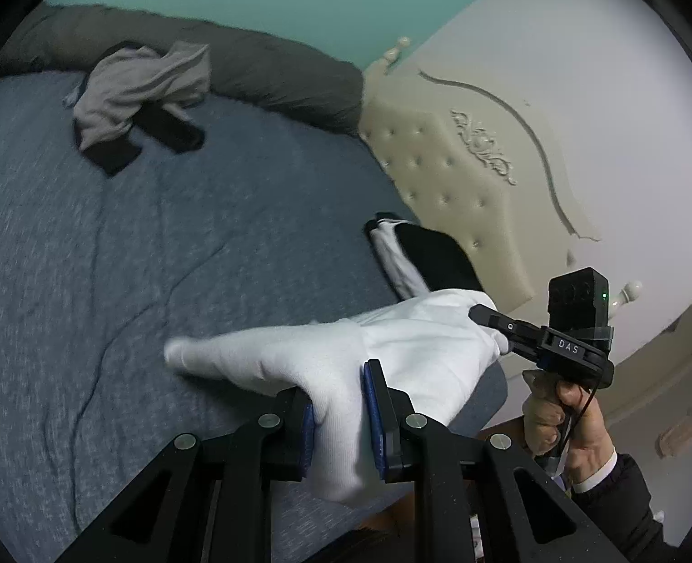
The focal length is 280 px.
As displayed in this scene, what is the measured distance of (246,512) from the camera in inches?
1.66

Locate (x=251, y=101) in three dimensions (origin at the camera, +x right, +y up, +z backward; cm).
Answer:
(-32.2, 63.0, -79.6)

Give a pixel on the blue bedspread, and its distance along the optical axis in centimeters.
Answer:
(113, 264), 29.2 centimeters

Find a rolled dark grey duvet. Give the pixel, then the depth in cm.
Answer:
(272, 77), 76.3 cm

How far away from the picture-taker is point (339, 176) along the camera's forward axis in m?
0.884

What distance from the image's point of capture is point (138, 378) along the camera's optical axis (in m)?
0.255

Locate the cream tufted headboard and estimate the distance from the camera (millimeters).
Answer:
(454, 173), 913 millimeters

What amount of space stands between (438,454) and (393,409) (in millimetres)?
25

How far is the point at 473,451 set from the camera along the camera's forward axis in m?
0.064

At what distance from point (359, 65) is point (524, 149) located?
894 millimetres

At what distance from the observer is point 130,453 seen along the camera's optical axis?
19.7cm

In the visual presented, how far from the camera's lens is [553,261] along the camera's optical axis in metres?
0.713

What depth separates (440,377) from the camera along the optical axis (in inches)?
5.47

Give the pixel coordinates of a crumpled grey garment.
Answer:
[136, 91]

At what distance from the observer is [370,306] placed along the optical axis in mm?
609

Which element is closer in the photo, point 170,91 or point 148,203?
point 148,203

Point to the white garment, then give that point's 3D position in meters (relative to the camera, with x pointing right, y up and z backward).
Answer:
[385,346], at (0.022, -0.035, -0.149)

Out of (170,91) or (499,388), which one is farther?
(499,388)

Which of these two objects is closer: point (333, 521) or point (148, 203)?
point (333, 521)

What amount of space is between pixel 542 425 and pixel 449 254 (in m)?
0.512

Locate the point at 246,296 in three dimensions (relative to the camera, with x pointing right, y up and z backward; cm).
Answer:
(-15.6, -2.3, -42.6)

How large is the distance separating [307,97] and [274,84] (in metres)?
0.135
